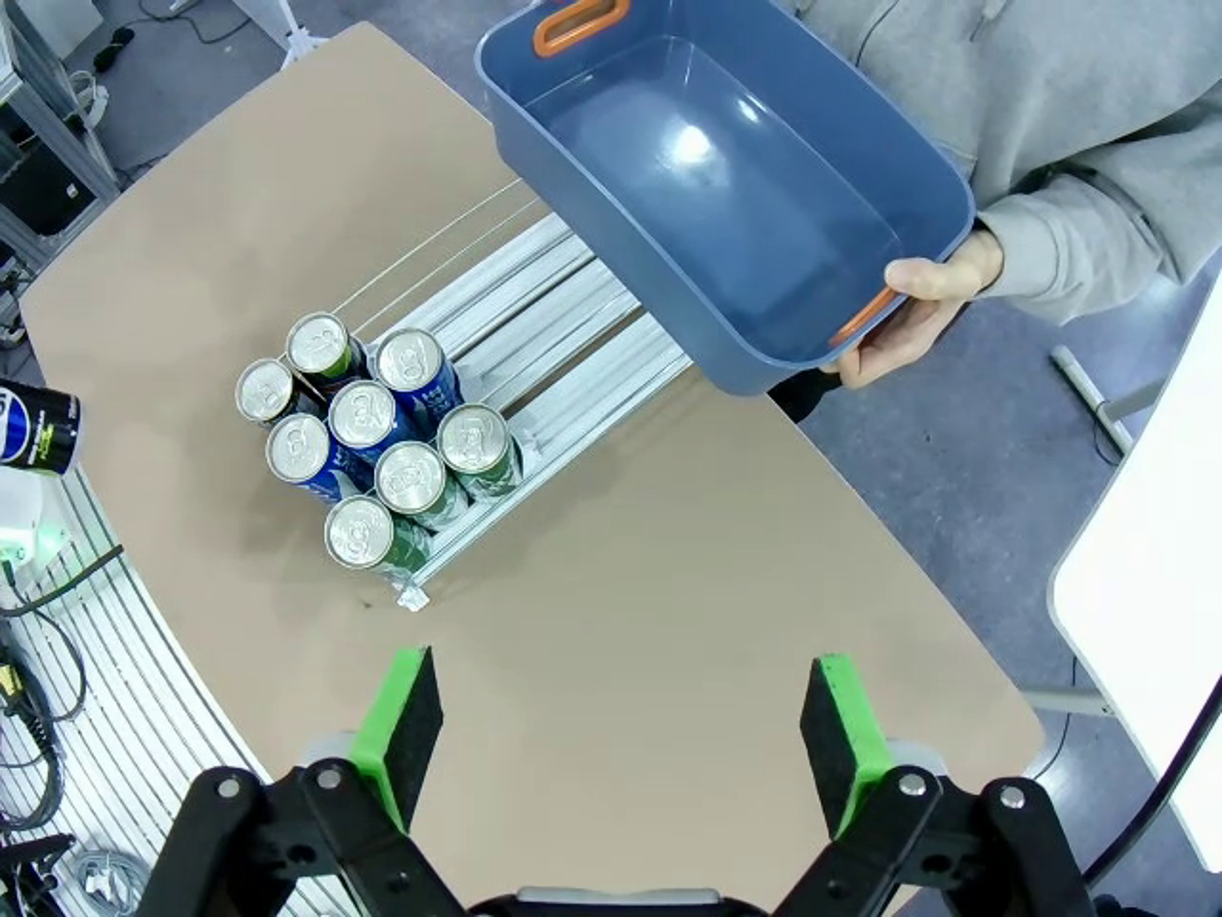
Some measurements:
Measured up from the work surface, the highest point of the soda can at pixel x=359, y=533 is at 14 cm.
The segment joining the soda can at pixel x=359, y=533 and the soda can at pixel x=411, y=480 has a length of 5 cm.
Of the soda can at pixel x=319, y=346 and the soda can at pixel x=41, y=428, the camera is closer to the soda can at pixel x=41, y=428.
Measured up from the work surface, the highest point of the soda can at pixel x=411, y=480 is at 14 cm.
